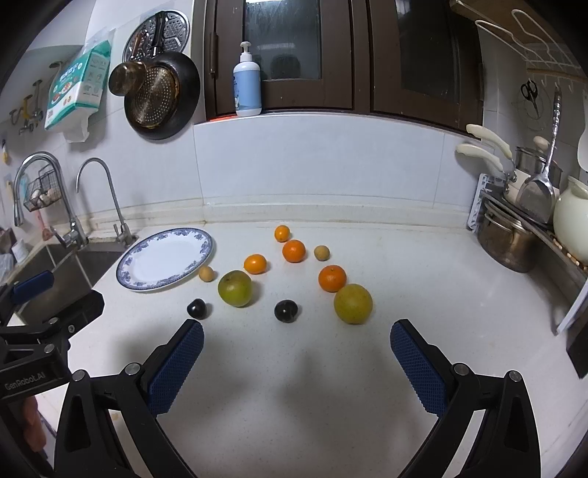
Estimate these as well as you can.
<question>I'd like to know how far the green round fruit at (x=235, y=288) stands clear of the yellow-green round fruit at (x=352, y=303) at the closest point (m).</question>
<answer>0.110</answer>
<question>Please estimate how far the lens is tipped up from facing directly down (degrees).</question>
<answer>60</answer>
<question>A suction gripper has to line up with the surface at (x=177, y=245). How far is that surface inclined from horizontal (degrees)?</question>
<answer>4</answer>
